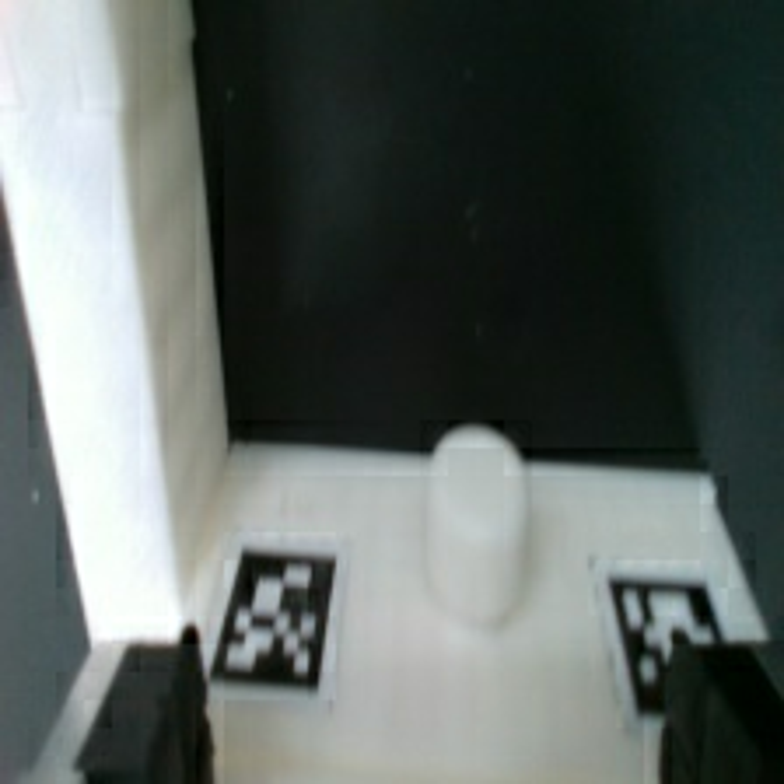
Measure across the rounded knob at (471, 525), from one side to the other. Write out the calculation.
Physical size ~ 1.8 cm
Opposite edges: (428, 525), (523, 525)
Size in the image = 523 - 428 = 95 px
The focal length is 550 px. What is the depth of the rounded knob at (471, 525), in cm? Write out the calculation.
Depth = focal length * physical size / size in the image = 550 * 1.8 / 95 = 10.4 cm
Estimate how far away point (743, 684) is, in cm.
7.4
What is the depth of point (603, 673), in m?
0.11
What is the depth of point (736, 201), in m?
0.11
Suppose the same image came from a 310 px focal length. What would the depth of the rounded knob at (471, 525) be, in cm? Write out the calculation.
Depth = focal length * physical size / size in the image = 310 * 1.8 / 95 = 5.9 cm
